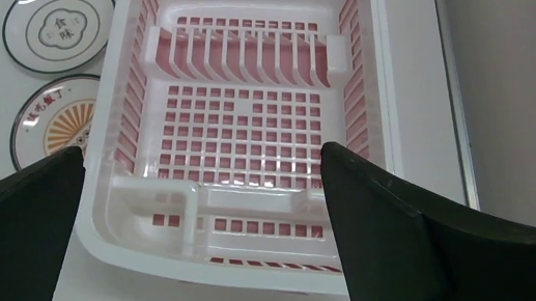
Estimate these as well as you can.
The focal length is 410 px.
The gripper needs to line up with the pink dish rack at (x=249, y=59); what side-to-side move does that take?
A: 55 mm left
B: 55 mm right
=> B
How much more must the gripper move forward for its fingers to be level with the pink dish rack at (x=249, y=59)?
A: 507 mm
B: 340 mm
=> B
